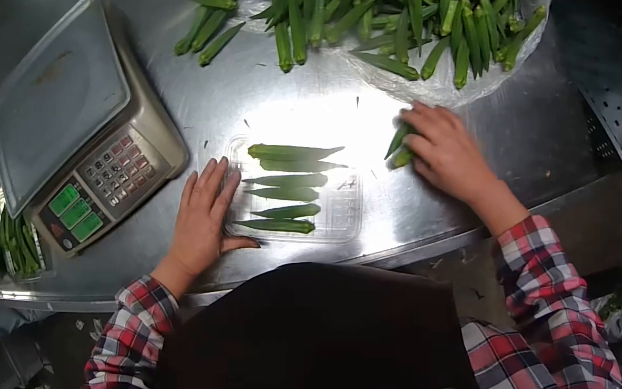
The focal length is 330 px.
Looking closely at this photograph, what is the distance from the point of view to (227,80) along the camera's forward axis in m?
0.471

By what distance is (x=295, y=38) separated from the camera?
42.9 centimetres

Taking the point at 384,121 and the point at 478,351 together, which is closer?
the point at 478,351

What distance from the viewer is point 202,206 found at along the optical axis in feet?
1.341

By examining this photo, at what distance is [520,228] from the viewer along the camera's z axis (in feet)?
1.077

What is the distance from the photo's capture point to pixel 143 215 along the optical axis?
18.74 inches

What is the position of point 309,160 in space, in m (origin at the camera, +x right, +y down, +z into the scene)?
(-0.003, -0.048, 0.458)

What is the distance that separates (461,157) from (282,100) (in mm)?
268

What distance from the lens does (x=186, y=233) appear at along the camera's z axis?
0.397 m

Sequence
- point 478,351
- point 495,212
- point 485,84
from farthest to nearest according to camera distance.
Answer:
point 485,84 > point 495,212 > point 478,351

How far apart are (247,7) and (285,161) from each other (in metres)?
0.264

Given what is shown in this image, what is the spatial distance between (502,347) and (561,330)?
0.387 ft

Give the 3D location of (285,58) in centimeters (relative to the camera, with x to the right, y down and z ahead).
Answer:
(-4.2, -19.8, 44.7)

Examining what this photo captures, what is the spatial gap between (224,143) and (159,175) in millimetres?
112

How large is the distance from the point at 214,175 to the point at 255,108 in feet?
0.406

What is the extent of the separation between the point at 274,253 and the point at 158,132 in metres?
0.245

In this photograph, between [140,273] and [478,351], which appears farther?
[140,273]

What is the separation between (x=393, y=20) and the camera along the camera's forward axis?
42.3cm

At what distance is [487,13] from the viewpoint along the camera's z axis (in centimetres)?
37.6

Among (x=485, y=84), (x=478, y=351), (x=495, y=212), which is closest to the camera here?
(x=478, y=351)

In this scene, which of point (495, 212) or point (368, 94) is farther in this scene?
point (368, 94)

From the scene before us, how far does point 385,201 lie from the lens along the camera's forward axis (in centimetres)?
46.3

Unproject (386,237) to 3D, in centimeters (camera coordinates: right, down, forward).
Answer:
(10.8, 6.4, 46.3)
